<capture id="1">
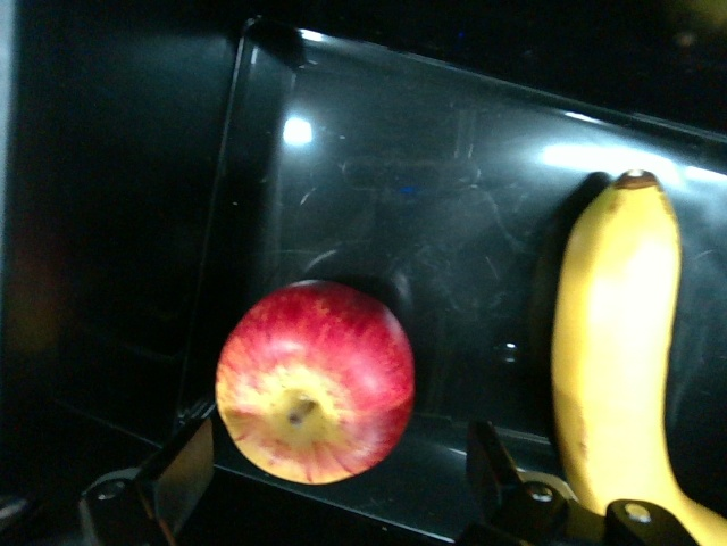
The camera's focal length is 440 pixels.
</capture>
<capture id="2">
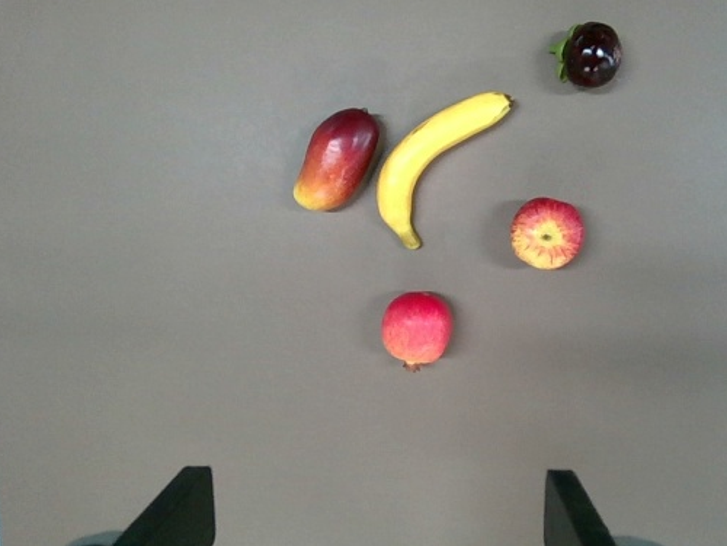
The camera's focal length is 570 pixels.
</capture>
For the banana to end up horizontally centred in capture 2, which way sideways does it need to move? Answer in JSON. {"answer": "left"}
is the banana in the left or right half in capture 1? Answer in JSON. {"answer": "right"}
